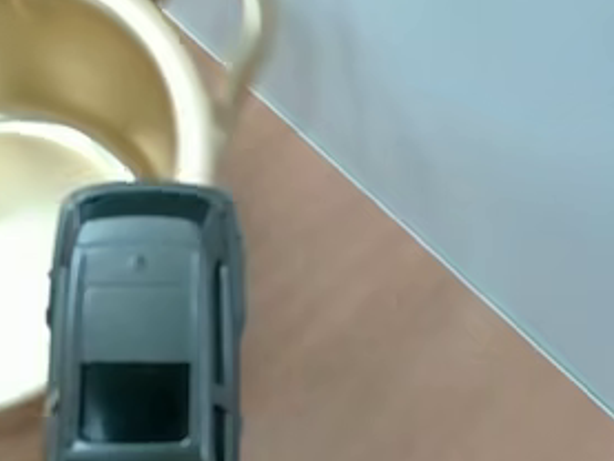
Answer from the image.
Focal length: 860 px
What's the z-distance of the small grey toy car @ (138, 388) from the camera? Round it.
0.11m

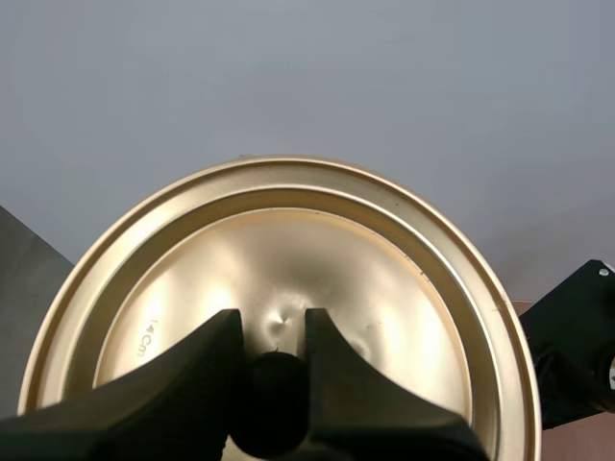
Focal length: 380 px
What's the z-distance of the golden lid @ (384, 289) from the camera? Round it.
0.14m

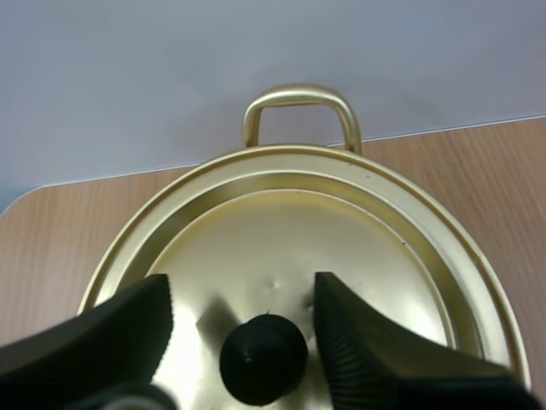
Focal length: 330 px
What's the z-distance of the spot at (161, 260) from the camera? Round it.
0.14m

